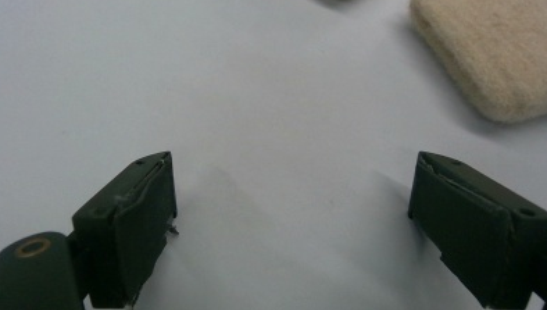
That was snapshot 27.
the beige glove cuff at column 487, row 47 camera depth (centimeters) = 12.0
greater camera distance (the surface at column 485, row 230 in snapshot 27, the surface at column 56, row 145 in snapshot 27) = surface at column 56, row 145 in snapshot 27
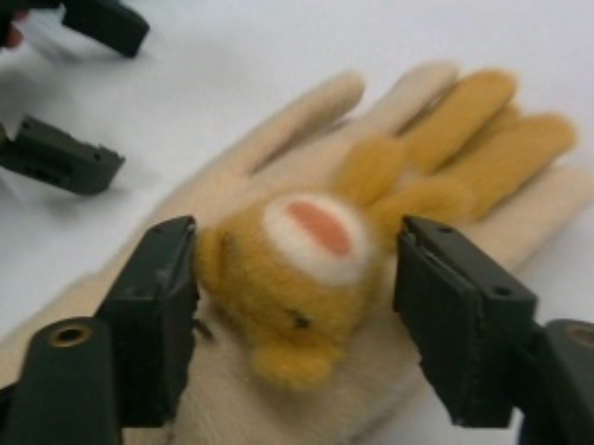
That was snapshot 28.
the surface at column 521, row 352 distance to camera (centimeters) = 7.0
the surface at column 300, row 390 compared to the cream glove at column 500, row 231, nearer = surface at column 300, row 390
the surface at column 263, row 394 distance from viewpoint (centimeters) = 10.9
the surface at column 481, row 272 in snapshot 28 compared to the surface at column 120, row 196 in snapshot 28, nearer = surface at column 481, row 272 in snapshot 28
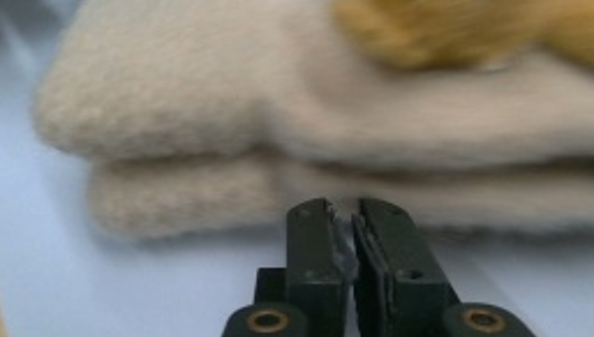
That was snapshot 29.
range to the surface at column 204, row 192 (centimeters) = 11.7
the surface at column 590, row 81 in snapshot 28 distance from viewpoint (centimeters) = 20.1
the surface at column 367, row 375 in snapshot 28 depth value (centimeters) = 9.7
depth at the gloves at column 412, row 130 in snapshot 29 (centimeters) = 11.5
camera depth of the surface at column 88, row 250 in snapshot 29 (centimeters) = 14.7
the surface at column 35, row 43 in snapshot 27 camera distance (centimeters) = 13.9
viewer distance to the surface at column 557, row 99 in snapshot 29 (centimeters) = 11.3
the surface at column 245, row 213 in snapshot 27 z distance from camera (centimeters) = 10.3
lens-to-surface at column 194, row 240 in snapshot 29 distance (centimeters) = 13.7
